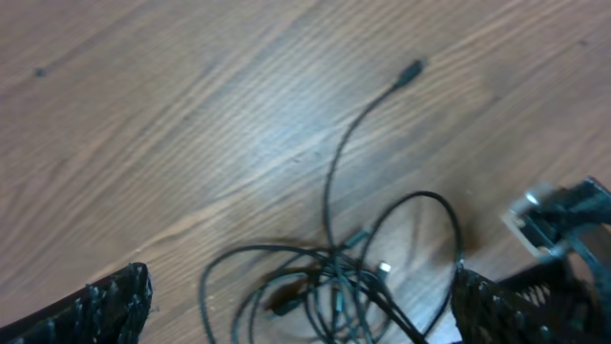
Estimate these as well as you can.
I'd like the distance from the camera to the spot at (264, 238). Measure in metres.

0.318m.

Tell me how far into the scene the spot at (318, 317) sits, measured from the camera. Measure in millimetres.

317mm.

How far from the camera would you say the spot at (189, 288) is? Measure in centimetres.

31.5cm.

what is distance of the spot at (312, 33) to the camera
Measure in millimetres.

325mm.

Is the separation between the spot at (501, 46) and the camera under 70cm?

Yep.

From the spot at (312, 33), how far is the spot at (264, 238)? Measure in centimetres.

21.9cm.

